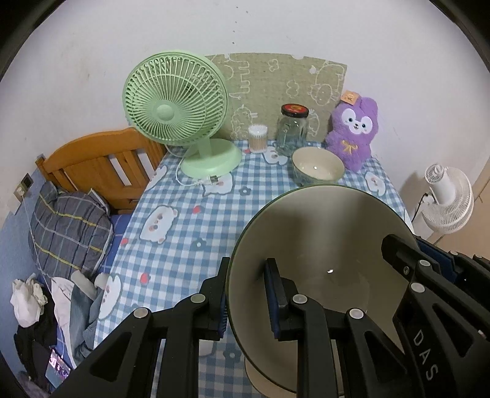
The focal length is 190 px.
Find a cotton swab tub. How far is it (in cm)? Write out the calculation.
Position in the image: (257, 138)
Opposite edges: (247, 138), (267, 138)
Size in the image = 267 - 247 = 20 px
True size ~ 5.4 cm
Depth = focal length * true size / size in the image = 190 * 5.4 / 20 = 51.3 cm
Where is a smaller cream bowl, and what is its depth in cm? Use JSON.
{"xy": [317, 167], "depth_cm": 43.4}
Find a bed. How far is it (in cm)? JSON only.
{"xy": [92, 171], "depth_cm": 64.2}
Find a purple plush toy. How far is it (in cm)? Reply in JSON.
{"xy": [355, 132], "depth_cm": 40.5}
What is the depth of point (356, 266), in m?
0.130
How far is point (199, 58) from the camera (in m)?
0.217
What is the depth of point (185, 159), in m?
0.495
